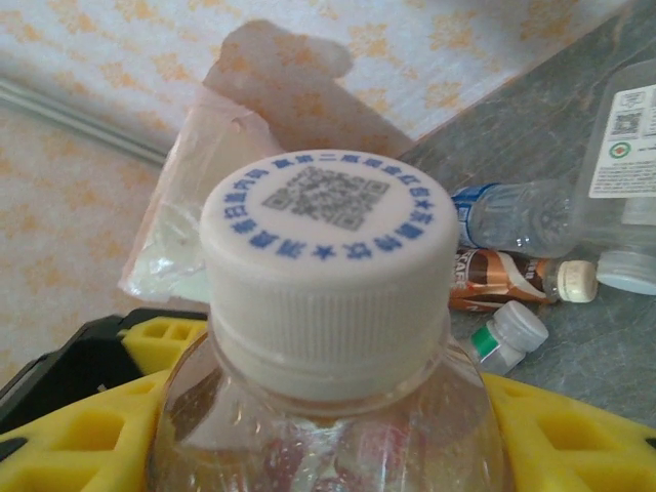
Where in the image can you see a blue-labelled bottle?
[513, 215]

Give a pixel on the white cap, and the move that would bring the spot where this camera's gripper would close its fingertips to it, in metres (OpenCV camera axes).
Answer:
(328, 231), offset (-0.001, -0.037, -0.032)

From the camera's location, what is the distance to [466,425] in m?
0.07

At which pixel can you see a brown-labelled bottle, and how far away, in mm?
(502, 279), 337 mm

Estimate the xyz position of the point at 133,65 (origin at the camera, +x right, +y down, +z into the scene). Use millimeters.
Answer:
(-280, -250, 560)

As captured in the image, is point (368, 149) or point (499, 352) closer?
point (499, 352)

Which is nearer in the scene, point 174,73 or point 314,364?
point 314,364

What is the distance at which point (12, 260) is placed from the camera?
588mm

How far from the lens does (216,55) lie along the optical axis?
0.52 m

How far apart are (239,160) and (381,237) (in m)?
0.40

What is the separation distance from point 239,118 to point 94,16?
24.5 cm

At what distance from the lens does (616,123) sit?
0.949 ft

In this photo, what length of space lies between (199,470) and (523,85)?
0.51 metres

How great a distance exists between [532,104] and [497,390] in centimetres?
43.8

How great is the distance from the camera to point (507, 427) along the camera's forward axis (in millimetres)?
71

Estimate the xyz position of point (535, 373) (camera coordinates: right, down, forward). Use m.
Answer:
(0.169, 0.109, 0.331)

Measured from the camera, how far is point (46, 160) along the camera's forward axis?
25.39 inches

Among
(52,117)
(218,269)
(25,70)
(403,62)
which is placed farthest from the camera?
(52,117)

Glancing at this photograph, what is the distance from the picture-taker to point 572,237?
0.961 ft

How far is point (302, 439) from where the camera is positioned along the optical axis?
64 mm
